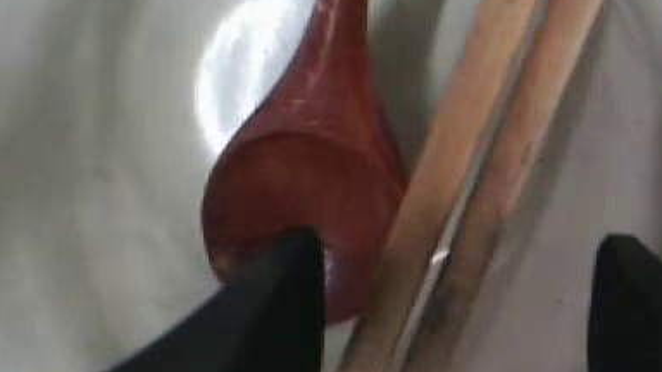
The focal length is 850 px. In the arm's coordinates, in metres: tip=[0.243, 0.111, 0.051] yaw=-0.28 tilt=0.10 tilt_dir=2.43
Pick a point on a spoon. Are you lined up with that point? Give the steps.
Spoon: at (318, 167)
Going straight down, the gripper lands at: (453, 266)
Offset right in the picture ≈ -0.026 m
Offset up in the picture ≈ 0.006 m
Picture right, in the arm's axes = (cos(yaw), sin(yaw)) = (cos(-0.28), sin(-0.28)) = (0.961, -0.276)
Picture up, in the arm's axes = (-sin(yaw), cos(yaw)) = (0.276, 0.961)
Move = offset right × picture right + offset up × picture up = -0.026 × (0.961, -0.276) + 0.006 × (0.276, 0.961) = (-0.023, 0.013) m
New position = tip + move = (0.243, 0.111) + (-0.023, 0.013) = (0.220, 0.124) m
Distance to move = √((-0.023)² + 0.013²) = 0.026 m
Lined up (within 0.02 m)? 0.026 ≥ 0.02, so no
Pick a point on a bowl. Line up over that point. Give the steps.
Bowl: at (42, 45)
Going straight down, the gripper lands at: (453, 266)
Offset right in the picture ≈ -0.072 m
Offset up in the picture ≈ 0.027 m
Picture right, in the arm's axes = (cos(yaw), sin(yaw)) = (cos(-0.28), sin(-0.28)) = (0.961, -0.276)
Picture up, in the arm's axes = (-sin(yaw), cos(yaw)) = (0.276, 0.961)
Move = offset right × picture right + offset up × picture up = -0.072 × (0.961, -0.276) + 0.027 × (0.276, 0.961) = (-0.062, 0.046) m
New position = tip + move = (0.243, 0.111) + (-0.062, 0.046) = (0.181, 0.157) m
Distance to move = √((-0.062)² + 0.046²) = 0.077 m
Lined up to begin with (within 0.02 m)? 0.077 ≥ 0.02, so no
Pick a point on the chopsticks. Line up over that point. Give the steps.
Chopsticks: at (550, 28)
Going straight down, the gripper lands at: (453, 266)
Offset right in the picture ≈ 0.013 m
Offset up in the picture ≈ 0.038 m
Picture right, in the arm's axes = (cos(yaw), sin(yaw)) = (cos(-0.28), sin(-0.28)) = (0.961, -0.276)
Picture up, in the arm's axes = (-sin(yaw), cos(yaw)) = (0.276, 0.961)
Move = offset right × picture right + offset up × picture up = 0.013 × (0.961, -0.276) + 0.038 × (0.276, 0.961) = (0.023, 0.033) m
New position = tip + move = (0.243, 0.111) + (0.023, 0.033) = (0.266, 0.144) m
Distance to move = √(0.023² + 0.033²) = 0.040 m
Lined up to begin with (within 0.02 m)? 0.040 ≥ 0.02, so no
